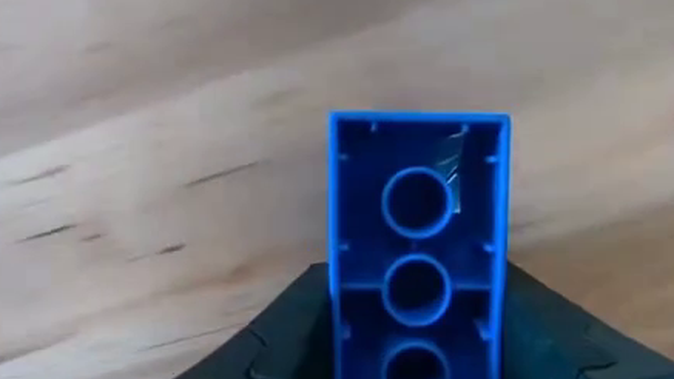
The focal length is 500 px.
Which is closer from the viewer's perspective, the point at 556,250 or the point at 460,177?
the point at 460,177

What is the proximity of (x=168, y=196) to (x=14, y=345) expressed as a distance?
0.055m

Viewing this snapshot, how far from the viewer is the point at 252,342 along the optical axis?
7.0cm

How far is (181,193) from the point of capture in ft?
0.402

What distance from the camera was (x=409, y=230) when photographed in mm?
87

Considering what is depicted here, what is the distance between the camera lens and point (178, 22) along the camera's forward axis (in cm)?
12.2

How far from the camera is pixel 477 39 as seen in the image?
116 millimetres

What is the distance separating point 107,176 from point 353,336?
2.94 inches

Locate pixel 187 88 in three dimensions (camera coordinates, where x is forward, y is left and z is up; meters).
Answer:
(0.122, 0.036, 0.024)

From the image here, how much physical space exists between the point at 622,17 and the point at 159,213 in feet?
0.389

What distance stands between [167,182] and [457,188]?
0.232ft

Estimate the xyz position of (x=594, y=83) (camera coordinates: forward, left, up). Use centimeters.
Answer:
(11.4, -6.0, 2.5)

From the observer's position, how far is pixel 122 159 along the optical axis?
0.405 feet

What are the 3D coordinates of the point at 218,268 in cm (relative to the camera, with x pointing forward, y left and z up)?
(12.2, 2.9, -1.9)

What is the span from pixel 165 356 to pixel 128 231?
0.105ft

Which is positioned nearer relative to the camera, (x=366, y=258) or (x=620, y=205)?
(x=366, y=258)

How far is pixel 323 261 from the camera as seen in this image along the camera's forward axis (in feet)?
0.394

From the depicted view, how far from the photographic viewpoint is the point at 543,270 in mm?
116

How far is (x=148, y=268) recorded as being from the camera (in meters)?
0.123

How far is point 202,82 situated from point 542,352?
0.094 meters
